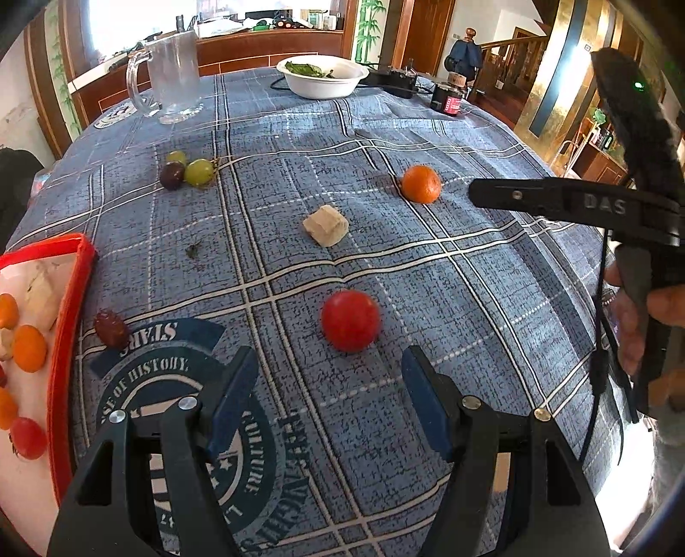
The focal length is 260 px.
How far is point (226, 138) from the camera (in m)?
0.246
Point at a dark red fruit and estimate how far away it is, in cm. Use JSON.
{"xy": [111, 328], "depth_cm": 12.1}
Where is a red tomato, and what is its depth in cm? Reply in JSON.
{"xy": [349, 320], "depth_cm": 13.4}
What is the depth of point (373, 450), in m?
0.116
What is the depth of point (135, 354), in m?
0.129
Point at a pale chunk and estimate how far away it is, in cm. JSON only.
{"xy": [325, 224], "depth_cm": 17.5}
